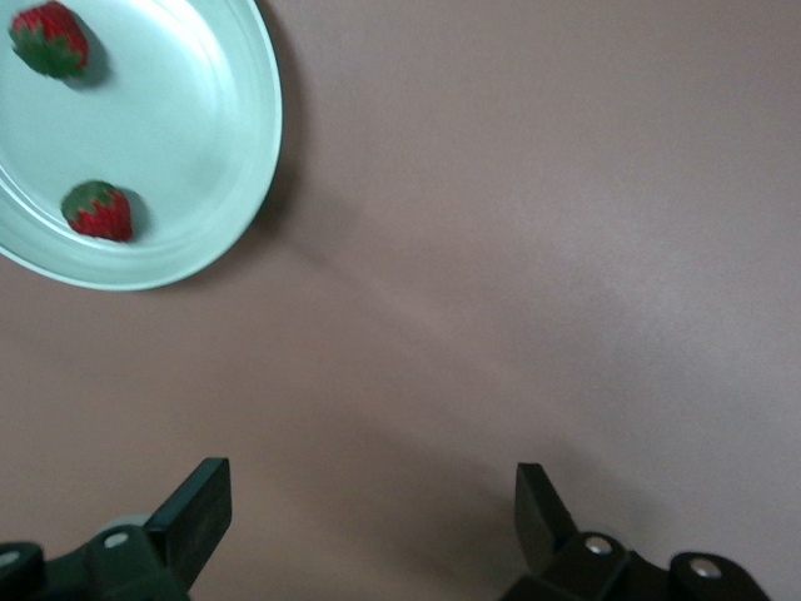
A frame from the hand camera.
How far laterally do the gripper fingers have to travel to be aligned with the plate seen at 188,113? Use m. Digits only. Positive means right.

-0.108

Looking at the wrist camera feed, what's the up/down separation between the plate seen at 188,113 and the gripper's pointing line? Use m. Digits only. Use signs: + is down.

-0.158

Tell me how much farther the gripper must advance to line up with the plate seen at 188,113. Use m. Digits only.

0.112

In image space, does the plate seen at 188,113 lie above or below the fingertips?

above

